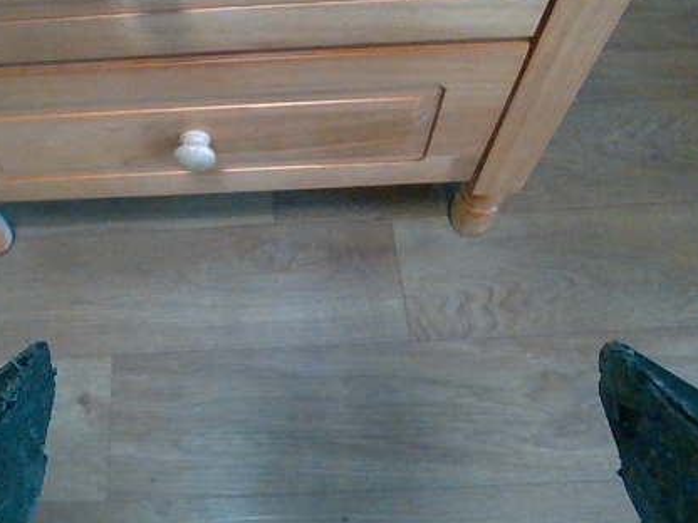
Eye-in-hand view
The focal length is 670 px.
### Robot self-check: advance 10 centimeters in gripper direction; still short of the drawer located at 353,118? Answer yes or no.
yes

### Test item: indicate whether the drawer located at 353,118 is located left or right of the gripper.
right

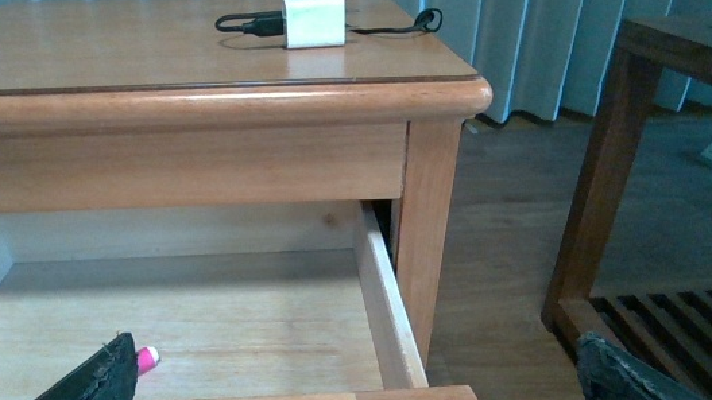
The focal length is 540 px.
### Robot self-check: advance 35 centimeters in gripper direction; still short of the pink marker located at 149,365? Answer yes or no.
no

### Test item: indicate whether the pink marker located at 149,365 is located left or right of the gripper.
left

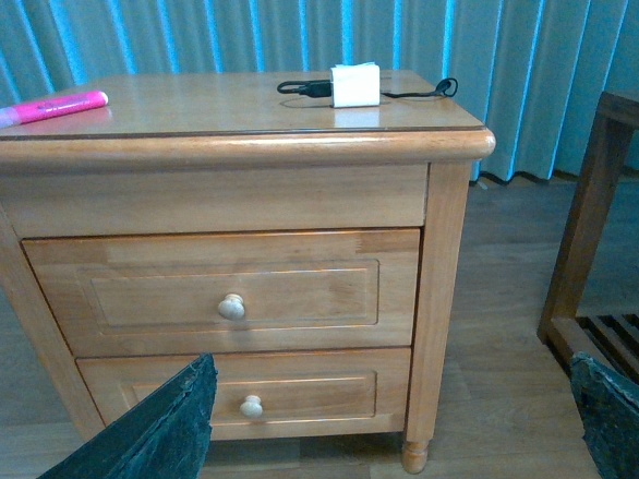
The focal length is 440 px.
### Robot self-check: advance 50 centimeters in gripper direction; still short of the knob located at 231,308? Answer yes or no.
no

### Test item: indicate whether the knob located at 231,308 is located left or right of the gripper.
left

